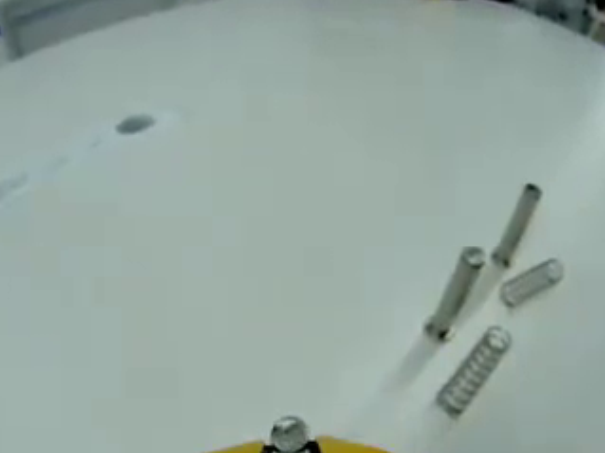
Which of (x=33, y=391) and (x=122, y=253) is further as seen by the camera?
(x=122, y=253)

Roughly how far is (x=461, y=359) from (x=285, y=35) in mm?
574

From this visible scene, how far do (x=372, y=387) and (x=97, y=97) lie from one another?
0.441m

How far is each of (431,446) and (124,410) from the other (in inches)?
5.57

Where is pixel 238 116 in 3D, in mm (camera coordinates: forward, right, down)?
(372, -60, -106)

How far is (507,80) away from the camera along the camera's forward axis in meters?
0.512

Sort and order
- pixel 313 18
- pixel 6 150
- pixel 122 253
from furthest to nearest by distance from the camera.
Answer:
pixel 313 18
pixel 6 150
pixel 122 253

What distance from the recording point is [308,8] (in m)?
0.792

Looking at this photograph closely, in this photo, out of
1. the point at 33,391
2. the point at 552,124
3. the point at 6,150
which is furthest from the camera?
the point at 552,124

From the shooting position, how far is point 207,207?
269 mm

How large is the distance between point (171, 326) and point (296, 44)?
0.495 metres

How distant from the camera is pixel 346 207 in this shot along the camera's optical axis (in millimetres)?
273

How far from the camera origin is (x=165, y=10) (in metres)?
0.842

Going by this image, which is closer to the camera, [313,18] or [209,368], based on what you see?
[209,368]

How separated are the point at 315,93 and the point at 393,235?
22.6cm

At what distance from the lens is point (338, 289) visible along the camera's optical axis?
0.220 m

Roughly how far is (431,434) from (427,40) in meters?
0.657

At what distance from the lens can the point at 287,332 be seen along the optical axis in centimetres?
19.8

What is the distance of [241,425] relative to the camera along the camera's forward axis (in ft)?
0.523

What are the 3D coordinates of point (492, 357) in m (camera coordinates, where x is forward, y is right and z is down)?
(0.182, 0.098, 0.065)

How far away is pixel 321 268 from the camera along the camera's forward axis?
0.231 meters

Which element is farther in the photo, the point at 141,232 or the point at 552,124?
the point at 552,124

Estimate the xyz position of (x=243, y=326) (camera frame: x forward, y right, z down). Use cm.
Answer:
(19.9, -3.0, 5.1)
